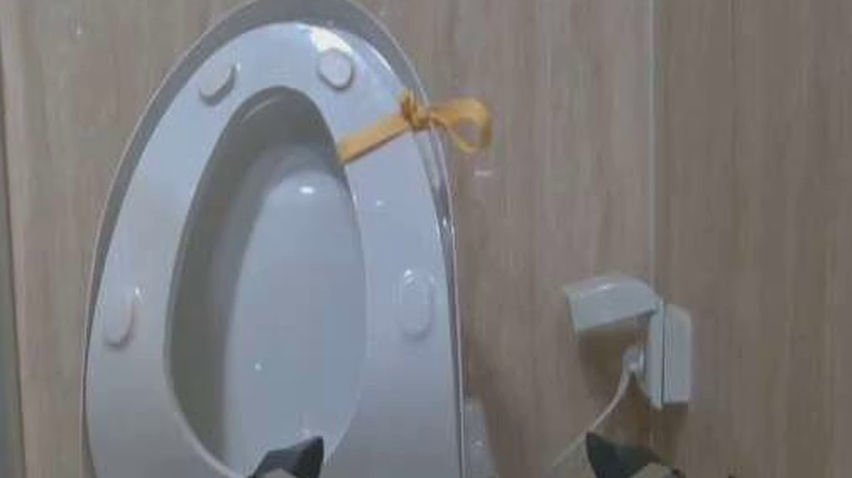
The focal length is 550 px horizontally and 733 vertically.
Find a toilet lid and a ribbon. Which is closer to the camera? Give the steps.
Toilet lid: at (271, 298), depth ≈ 56.4 cm
Ribbon: at (452, 115), depth ≈ 47.5 cm
Depths: 47.5 < 56.4
Answer: ribbon
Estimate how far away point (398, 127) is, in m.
0.49
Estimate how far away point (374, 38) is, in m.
0.53
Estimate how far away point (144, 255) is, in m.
0.51
